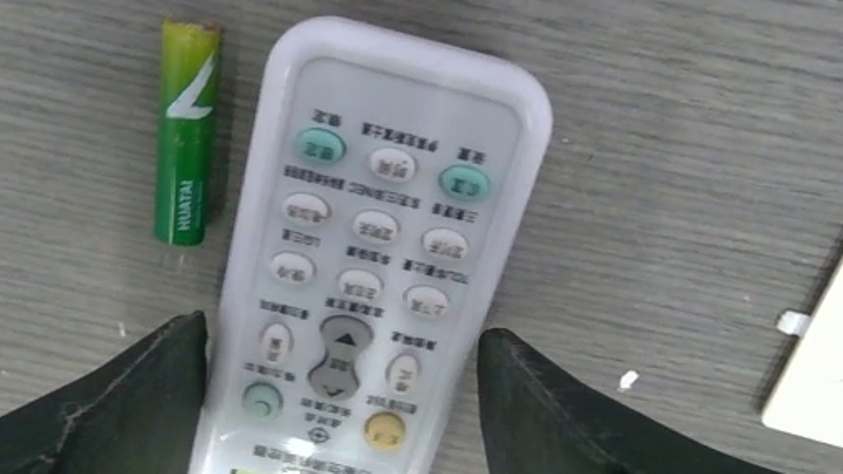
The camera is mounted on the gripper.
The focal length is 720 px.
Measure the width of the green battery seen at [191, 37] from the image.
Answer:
1.0 centimetres
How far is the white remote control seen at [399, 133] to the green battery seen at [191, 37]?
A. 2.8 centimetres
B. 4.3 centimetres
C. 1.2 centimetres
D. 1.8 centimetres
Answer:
B. 4.3 centimetres
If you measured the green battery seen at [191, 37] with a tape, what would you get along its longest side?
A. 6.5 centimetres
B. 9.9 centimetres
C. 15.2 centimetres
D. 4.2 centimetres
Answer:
D. 4.2 centimetres
